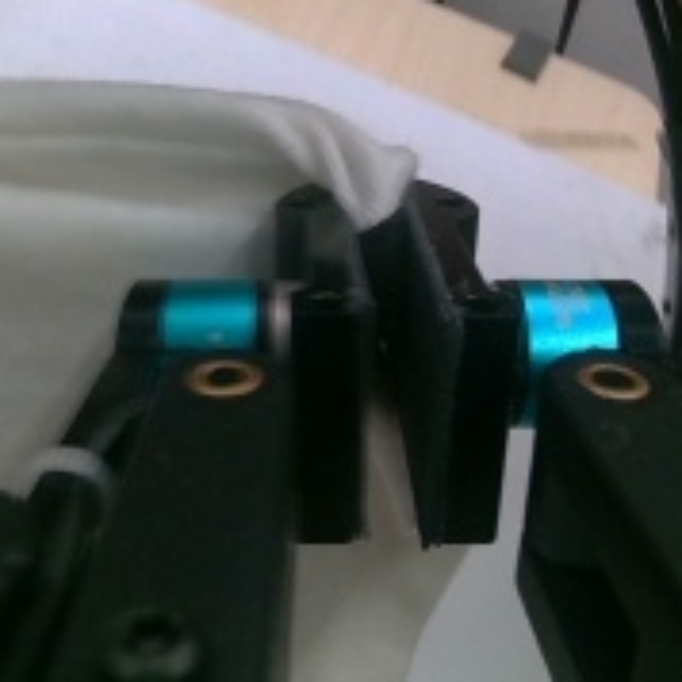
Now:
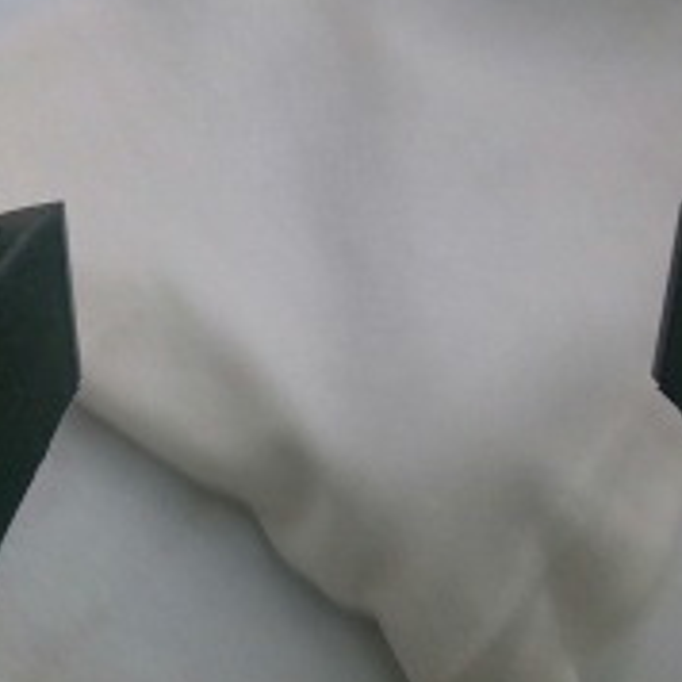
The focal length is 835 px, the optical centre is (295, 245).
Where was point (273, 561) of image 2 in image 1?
out of view
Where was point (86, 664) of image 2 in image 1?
out of view
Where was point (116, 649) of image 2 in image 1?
out of view
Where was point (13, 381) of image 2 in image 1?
on the gripper
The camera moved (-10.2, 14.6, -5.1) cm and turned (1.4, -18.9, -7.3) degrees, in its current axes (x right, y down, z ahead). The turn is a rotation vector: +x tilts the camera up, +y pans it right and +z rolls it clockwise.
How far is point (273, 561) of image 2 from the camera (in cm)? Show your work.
In image 1: out of view, so can't triangulate
Depth ≈ 14.3 cm
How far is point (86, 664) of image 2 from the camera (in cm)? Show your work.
In image 1: out of view, so can't triangulate
Depth ≈ 13.1 cm
